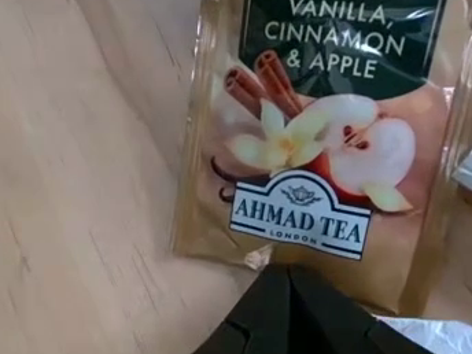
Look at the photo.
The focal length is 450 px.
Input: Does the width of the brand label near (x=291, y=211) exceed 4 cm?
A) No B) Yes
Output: A) No
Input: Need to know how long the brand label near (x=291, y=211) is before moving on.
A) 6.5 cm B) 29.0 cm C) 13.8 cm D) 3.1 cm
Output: D) 3.1 cm
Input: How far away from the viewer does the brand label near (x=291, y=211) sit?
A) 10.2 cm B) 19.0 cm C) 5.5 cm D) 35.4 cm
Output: A) 10.2 cm
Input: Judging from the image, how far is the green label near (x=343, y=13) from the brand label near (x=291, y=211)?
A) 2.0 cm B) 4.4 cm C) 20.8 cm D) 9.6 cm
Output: B) 4.4 cm
